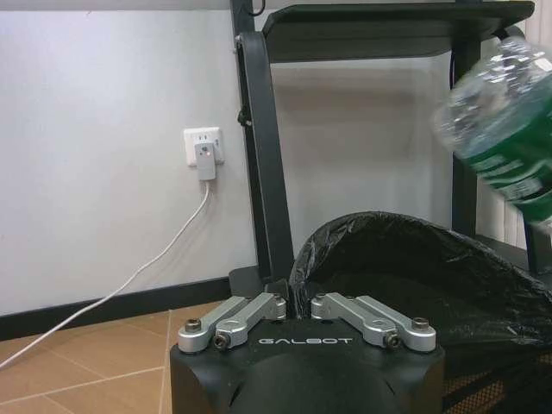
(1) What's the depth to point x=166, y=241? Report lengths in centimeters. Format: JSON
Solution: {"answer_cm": 81.8}
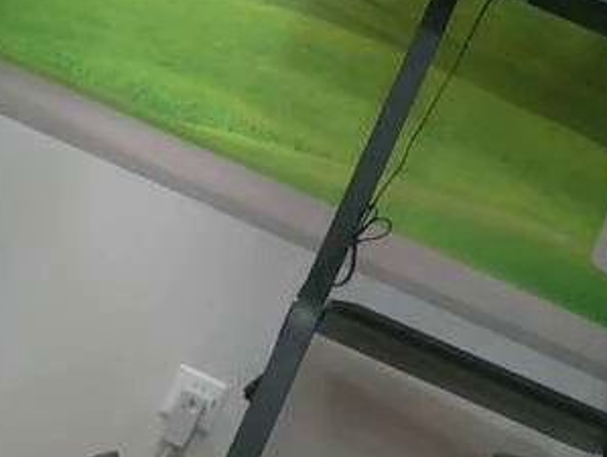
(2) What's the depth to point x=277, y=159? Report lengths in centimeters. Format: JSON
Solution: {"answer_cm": 133.7}
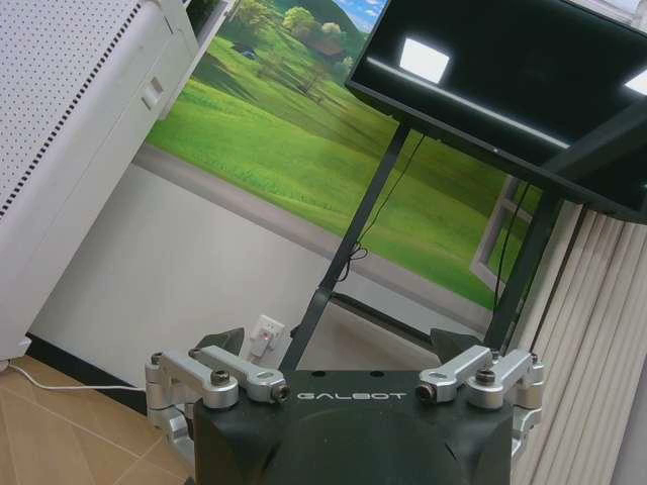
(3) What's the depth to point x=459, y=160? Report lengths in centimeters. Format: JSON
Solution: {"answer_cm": 137.4}
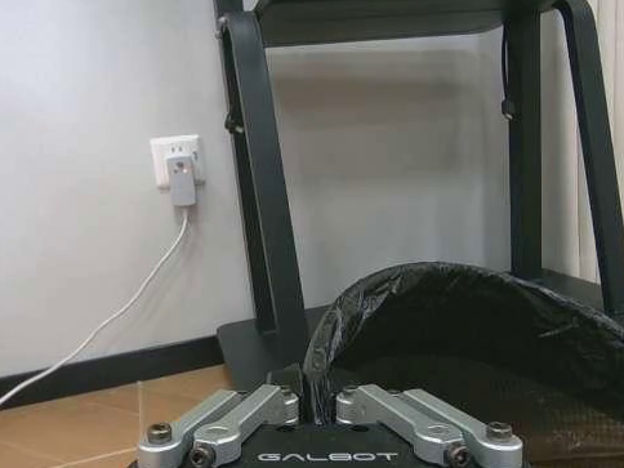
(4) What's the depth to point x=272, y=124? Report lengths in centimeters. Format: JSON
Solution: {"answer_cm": 66.8}
